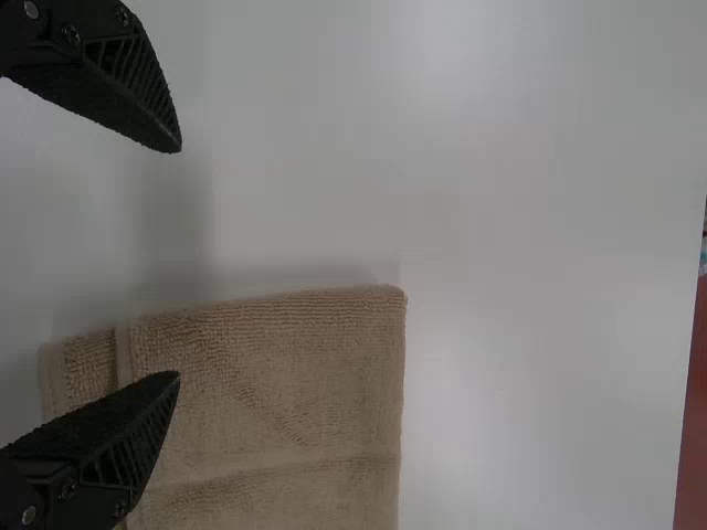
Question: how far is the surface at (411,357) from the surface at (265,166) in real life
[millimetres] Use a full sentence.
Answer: Going straight from the surface at (265,166) to the surface at (411,357) covers 162 mm.

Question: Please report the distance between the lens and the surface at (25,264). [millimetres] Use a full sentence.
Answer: The distance from the camera to the surface at (25,264) is 224 mm.

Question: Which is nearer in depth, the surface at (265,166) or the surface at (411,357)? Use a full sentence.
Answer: Comparing the surface at (265,166) and the surface at (411,357), the smaller distance from the camera belongs to the surface at (265,166).

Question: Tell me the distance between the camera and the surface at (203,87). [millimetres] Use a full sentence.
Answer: The surface at (203,87) sits 237 mm from the camera.

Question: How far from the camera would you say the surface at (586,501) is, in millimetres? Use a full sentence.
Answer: In camera coordinates, the surface at (586,501) has a depth of 420 mm.

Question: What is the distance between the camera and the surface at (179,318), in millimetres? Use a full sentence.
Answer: Seen from the camera, the surface at (179,318) lies at a depth of 245 mm.

